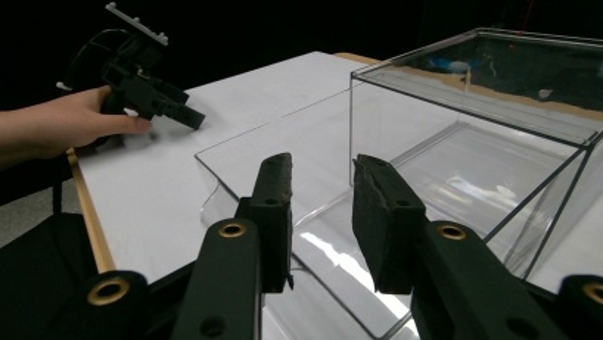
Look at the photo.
What's the additional depth of the surface at (95, 144) compared with the surface at (323, 171)?
3.3 inches, approximately.
Estimate, in the real 3D scene, the distance from the surface at (124, 175) to the surface at (95, 144).
roughly 4.1 inches
Quick one: the surface at (336, 245) or the surface at (124, 175), which is farther out from the camera?
That would be the surface at (124, 175).
Please report the distance between the lens and the surface at (21, 256).
About 12.5 inches from the camera.
Depth reading at the surface at (182, 209)?
Its depth is about 12.0 inches.
What's the range from the camera to the surface at (146, 94)?
It's about 15.1 inches away.
